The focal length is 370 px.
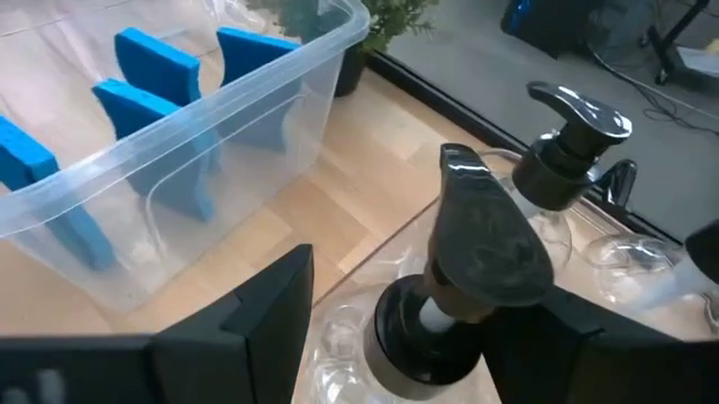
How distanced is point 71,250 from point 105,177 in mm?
54

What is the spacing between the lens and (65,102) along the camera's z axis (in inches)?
13.60

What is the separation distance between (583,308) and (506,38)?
2.794 metres

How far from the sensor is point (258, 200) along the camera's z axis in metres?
0.305

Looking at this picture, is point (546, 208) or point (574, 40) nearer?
point (546, 208)

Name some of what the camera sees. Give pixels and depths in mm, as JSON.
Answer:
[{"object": "black collar", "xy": [418, 329], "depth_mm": 93}]

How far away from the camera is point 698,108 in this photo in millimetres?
2317

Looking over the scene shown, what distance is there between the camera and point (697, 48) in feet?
8.131

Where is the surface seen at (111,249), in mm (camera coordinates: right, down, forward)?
(-129, 25, 189)

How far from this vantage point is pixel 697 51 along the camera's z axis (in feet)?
8.030

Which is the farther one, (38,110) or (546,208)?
(38,110)

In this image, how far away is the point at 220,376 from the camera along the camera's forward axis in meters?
0.049

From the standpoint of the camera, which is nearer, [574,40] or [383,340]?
[383,340]

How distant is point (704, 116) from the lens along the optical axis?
2272mm

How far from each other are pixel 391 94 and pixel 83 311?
0.364 m

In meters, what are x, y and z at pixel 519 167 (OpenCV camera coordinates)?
(0.074, -0.016, 0.168)

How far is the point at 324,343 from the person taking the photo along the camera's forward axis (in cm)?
25.7

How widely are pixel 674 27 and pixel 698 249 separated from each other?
3240 mm
